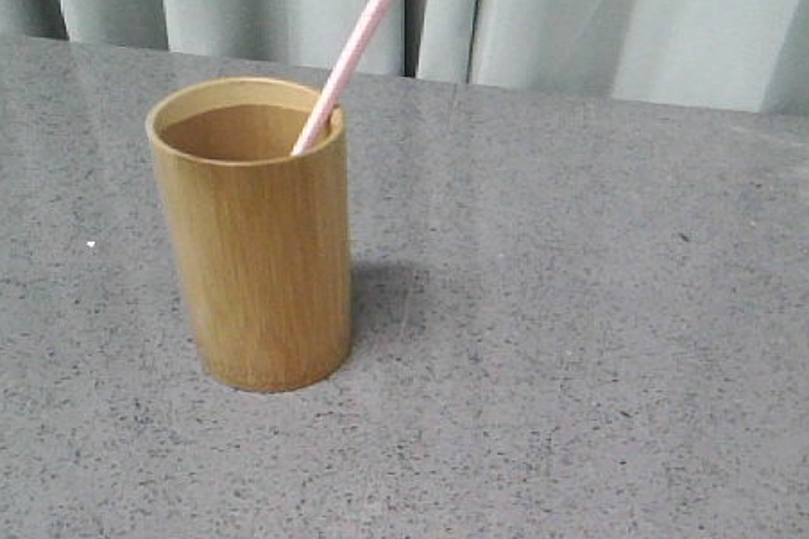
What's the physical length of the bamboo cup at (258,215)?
About 14.4 centimeters, I think.
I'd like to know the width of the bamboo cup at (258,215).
It measures about 7.5 centimeters.
